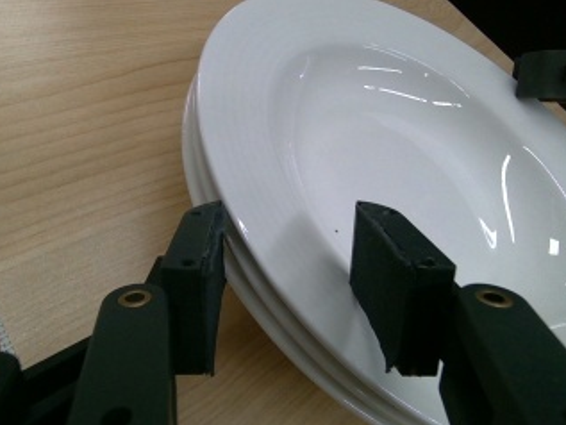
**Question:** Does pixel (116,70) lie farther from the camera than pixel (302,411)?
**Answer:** Yes

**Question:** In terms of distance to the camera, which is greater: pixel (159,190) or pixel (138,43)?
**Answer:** pixel (138,43)

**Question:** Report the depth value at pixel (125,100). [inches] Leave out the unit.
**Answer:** 6.8

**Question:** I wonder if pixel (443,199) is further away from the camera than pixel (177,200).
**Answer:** Yes

